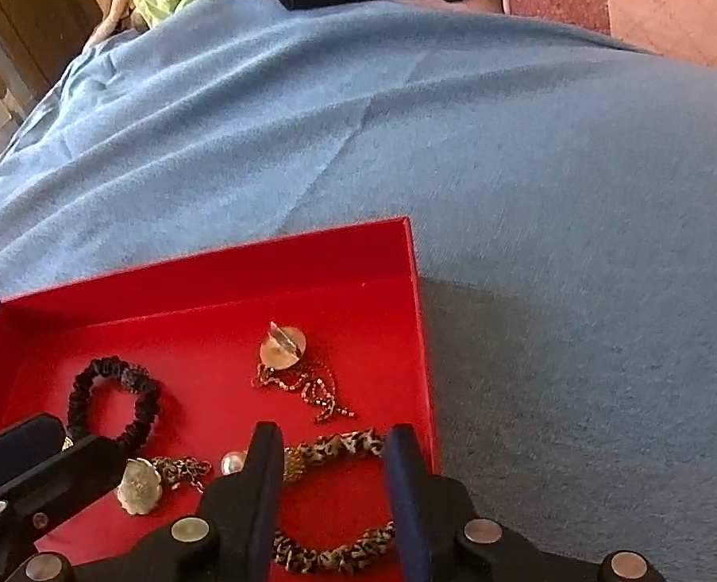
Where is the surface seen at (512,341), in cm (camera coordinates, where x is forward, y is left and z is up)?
(19.1, -6.3, -2.0)

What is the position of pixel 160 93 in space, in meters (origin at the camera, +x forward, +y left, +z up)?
(0.379, 0.171, 0.176)

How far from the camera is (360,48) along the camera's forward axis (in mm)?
364

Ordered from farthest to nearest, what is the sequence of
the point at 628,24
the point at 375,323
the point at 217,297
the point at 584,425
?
the point at 628,24 > the point at 217,297 > the point at 375,323 > the point at 584,425

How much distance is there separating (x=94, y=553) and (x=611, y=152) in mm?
332

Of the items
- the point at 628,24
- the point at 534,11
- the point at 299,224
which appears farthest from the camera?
the point at 534,11

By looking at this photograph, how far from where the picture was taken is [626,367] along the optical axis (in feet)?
0.558

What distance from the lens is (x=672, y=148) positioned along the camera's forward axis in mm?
240

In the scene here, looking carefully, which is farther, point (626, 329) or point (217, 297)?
point (217, 297)

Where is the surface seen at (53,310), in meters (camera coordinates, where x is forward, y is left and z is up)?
(0.236, 0.171, -0.010)

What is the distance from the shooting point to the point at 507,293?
0.206 meters

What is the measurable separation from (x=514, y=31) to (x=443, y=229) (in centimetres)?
23.7

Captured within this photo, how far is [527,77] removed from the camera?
12.34 inches

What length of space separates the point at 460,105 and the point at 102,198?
9.99 inches

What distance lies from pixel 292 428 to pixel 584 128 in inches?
9.50

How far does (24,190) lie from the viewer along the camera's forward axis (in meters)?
0.340

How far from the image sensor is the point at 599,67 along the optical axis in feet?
1.030

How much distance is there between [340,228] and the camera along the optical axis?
20.2cm

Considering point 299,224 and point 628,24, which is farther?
point 628,24

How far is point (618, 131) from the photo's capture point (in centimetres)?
26.0

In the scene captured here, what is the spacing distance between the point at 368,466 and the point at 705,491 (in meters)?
0.127

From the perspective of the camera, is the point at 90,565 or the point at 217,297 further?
the point at 217,297

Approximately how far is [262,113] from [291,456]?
0.261 metres
